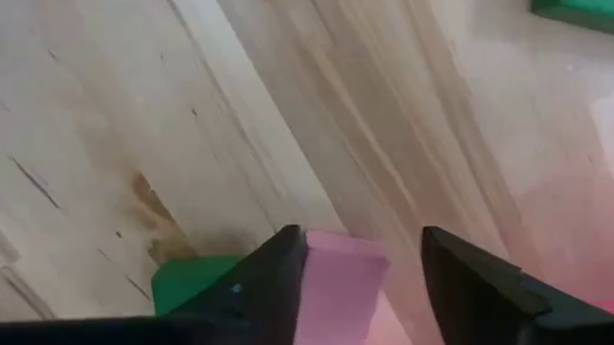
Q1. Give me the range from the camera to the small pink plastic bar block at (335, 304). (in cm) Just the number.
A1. 11.2

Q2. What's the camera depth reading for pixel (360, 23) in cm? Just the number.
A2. 10.5

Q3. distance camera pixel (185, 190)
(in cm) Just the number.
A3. 11.3

